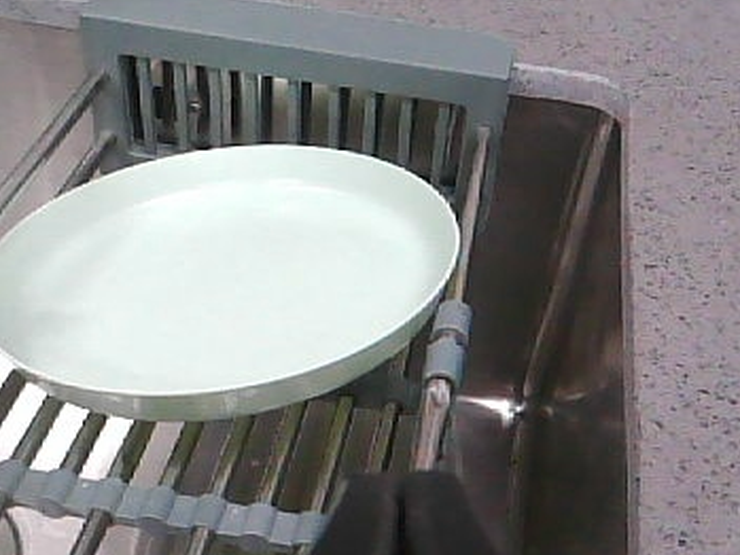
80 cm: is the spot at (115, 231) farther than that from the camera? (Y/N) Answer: N
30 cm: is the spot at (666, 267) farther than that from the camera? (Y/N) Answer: Y
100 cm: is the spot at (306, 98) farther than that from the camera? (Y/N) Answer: N
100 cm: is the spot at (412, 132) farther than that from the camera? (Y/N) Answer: N
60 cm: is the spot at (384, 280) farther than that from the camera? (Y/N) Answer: N
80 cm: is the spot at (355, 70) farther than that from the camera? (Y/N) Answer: N
